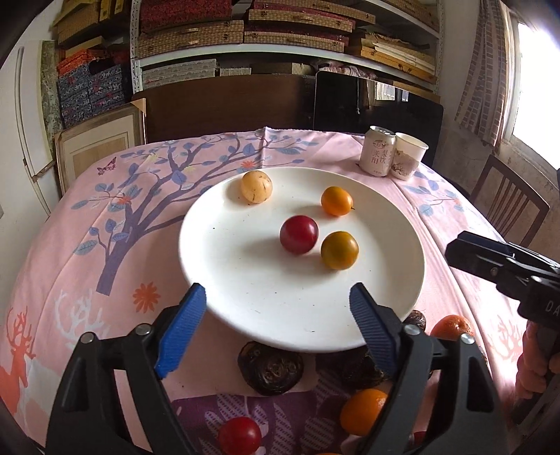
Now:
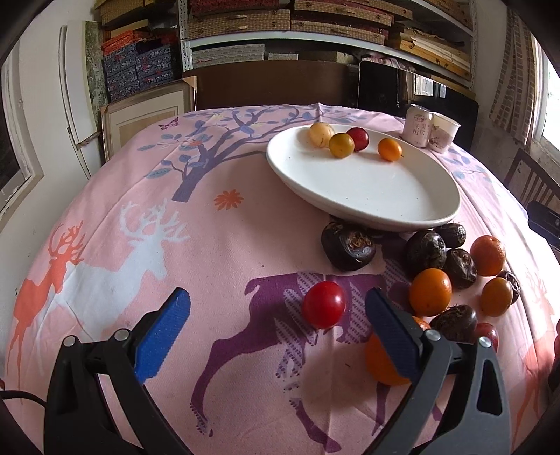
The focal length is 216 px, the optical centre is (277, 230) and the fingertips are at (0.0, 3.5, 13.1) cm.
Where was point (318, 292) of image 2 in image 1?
[230, 427]
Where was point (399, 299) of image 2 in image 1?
[330, 416]
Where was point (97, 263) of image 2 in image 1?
[47, 363]
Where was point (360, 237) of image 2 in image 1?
[281, 363]
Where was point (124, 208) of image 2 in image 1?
[57, 299]
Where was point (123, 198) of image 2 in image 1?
[55, 284]
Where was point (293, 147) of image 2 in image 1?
[219, 210]
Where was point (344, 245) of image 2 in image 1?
[260, 377]
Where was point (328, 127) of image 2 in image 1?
[262, 179]
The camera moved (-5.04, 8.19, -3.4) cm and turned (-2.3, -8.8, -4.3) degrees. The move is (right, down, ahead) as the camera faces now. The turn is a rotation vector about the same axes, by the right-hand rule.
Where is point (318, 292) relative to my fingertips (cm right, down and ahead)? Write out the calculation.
Match in image 1: (230, 427)
Lens distortion: too large to triangulate
Depth by eye ≈ 12.8 cm
Right of the camera = (x - centre x) × depth / focal length = (318 - 277) × 12.8 / 216 = 2.4 cm
Down from the camera = (y - centre y) × depth / focal length = (292 - 230) × 12.8 / 216 = 3.7 cm
From the fingertips = (right, down, depth) - fingertips = (2.4, 3.7, 12.8) - (0.0, 3.5, 13.1) = (2.4, 0.2, -0.3) cm
Between the fingers? maybe
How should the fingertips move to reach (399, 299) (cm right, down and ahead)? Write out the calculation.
Match in image 1: (330, 416)
Lens distortion: too large to triangulate
Depth by eye ≈ 14.6 cm
Right of the camera ≈ 9.8 cm
Down from the camera ≈ 5.5 cm
From the fingertips = (right, down, depth) - fingertips = (9.8, 5.5, 14.6) - (0.0, 3.5, 13.1) = (9.8, 2.0, 1.5) cm
Between the fingers? no
